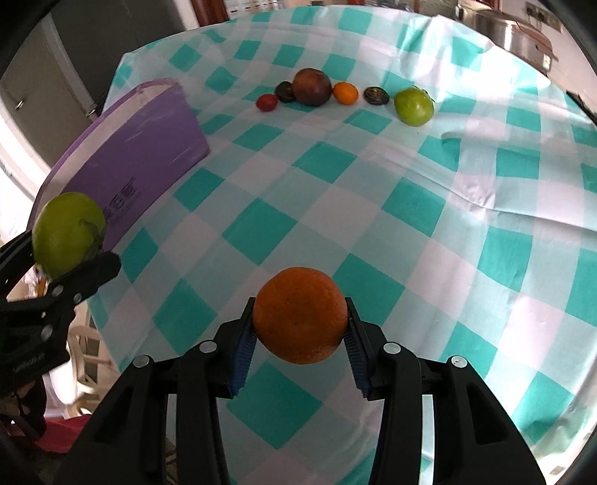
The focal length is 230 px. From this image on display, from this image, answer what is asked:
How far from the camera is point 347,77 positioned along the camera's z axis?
317 millimetres

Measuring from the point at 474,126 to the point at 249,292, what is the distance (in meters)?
0.342

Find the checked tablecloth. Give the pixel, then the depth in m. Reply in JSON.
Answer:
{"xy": [373, 187], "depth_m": 0.227}

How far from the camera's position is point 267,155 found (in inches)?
10.74

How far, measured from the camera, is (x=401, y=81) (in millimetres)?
282

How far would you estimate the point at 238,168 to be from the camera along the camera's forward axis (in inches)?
10.58

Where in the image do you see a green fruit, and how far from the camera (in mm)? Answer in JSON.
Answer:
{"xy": [413, 106], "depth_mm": 232}

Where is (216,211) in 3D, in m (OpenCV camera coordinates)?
(-0.093, -0.045, 0.242)

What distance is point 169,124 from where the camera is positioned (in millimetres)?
216

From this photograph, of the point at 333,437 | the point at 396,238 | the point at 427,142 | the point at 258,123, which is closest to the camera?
the point at 333,437

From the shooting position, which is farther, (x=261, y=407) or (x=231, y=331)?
(x=261, y=407)

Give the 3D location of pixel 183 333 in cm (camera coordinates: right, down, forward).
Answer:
(-10.8, 7.6, 18.4)

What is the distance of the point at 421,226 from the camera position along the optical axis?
0.199m

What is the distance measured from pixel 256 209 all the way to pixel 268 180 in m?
0.041

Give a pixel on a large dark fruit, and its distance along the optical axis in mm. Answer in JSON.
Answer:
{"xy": [312, 87], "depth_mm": 279}

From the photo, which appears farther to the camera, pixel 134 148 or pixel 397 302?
pixel 134 148

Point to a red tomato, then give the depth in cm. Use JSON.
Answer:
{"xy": [267, 102], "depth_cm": 31.2}

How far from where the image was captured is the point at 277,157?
0.268m

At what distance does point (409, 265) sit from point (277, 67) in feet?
1.466

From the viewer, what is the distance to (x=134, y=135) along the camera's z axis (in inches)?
7.40

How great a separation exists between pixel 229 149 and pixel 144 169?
0.124 meters
